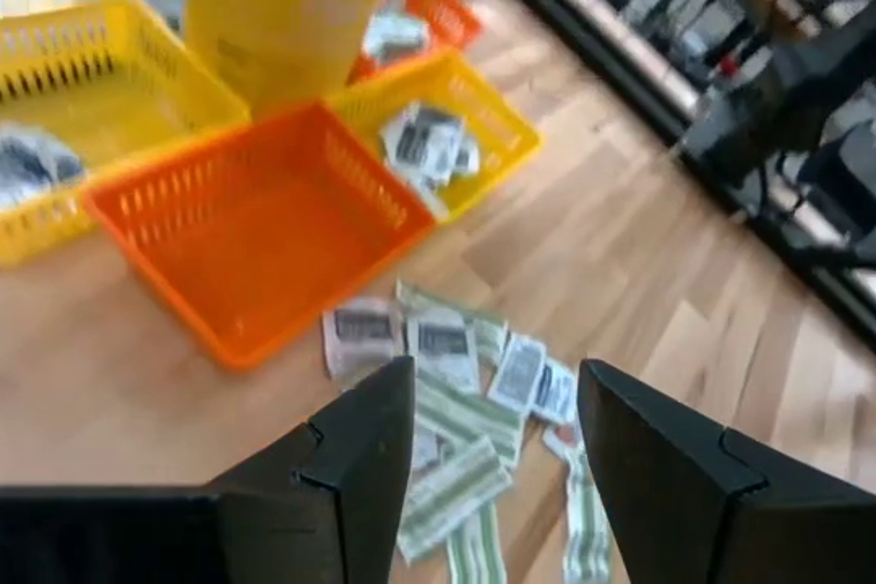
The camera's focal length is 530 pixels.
how much left or right till im lined up with the yellow basket near [81, 72]
Answer in millimetres. Number only. Use signs: + is right. Answer: -232
how much left or right till im lined up with the orange basket near [258, 224]
Answer in millimetres. Number only. Use signs: + is right. Answer: -131
From where this photo was taken, how far away is the yellow basket near [81, 72]? Answer in millimetres. Number only. Answer: 314
distance from camera to the orange basket near [258, 224]? Answer in millimetres. Number only. Answer: 332
how much up/down does the arm need to go, in the end effector's frame, to face the yellow basket near [81, 72] straight on
Answer in millimetres. Number only. Use signs: + is down. Answer: -75
